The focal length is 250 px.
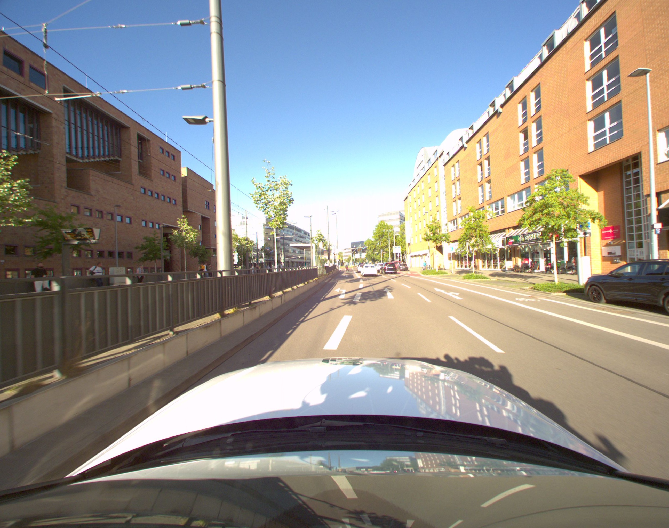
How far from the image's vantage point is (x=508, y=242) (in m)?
25.7

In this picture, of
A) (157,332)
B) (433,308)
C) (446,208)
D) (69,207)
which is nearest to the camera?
(157,332)

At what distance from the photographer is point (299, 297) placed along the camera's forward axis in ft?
35.8

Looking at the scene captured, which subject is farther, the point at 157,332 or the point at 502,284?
the point at 502,284

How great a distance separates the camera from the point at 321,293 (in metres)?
13.6

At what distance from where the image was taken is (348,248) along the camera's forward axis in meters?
66.3

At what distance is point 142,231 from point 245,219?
13275mm

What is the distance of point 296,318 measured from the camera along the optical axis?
726 centimetres

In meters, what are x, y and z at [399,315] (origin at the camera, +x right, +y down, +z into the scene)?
(1.77, 1.54, 7.39)

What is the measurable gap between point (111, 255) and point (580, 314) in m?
40.3

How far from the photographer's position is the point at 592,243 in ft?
59.5

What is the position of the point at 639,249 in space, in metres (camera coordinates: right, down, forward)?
(18.88, -0.79, 15.74)

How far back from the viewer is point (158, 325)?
3.60 meters

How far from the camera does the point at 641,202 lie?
51.2 feet

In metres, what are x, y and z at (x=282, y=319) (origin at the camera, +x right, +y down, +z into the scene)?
(-1.59, 1.59, 7.03)

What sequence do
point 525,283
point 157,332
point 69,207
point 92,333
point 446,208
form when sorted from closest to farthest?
1. point 92,333
2. point 157,332
3. point 525,283
4. point 69,207
5. point 446,208

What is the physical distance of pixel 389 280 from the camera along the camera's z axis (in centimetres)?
2224

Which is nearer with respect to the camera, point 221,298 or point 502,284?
point 221,298

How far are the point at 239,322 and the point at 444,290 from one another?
38.0 ft

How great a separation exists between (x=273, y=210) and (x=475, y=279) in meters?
17.6

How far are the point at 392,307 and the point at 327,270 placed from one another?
20550mm

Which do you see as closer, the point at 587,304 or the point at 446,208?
the point at 587,304

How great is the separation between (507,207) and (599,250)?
9.65 meters
